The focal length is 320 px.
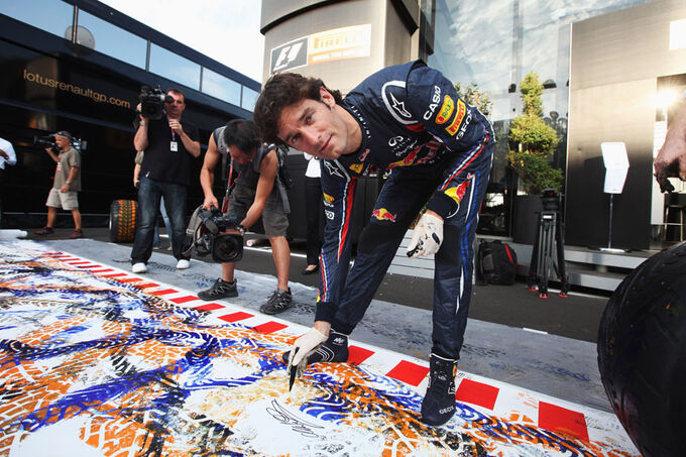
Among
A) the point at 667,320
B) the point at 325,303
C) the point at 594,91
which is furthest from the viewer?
the point at 594,91

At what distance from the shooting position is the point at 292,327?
1.63 metres

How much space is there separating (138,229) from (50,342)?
5.33 feet

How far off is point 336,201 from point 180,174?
2157 millimetres

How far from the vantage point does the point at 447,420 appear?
3.03 ft

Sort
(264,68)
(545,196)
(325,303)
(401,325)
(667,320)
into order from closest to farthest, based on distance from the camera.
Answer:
1. (667,320)
2. (325,303)
3. (401,325)
4. (545,196)
5. (264,68)

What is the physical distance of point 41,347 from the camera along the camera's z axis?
1.21 meters

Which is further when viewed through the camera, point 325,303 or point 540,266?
point 540,266

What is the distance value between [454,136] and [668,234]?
5921mm

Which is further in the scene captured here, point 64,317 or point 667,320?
point 64,317

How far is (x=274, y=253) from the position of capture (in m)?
2.07

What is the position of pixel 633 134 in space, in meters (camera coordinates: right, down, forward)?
(4.01, -1.30, 4.37)

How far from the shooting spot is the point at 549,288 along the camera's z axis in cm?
322

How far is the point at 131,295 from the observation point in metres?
2.00

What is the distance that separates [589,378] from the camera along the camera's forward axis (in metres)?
1.25

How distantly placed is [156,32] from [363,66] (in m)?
5.52

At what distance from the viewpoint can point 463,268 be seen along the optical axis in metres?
1.05

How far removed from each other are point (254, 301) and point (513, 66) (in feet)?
19.4

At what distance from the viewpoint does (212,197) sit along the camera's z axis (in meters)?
2.06

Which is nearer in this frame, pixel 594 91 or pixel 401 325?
pixel 401 325

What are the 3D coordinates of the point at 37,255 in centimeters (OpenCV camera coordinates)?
(-289, 26, 298)

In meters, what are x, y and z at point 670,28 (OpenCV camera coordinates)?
(4.26, -2.60, 4.11)

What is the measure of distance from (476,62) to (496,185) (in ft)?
7.48
